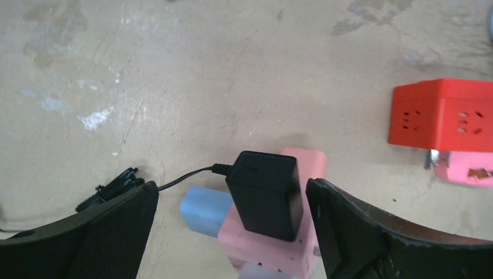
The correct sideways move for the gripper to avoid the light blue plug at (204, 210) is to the right.
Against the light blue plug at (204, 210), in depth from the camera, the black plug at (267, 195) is closer.
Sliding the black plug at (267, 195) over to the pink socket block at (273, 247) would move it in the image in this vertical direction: down.
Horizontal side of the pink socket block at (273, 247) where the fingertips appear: left
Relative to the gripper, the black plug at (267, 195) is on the right.
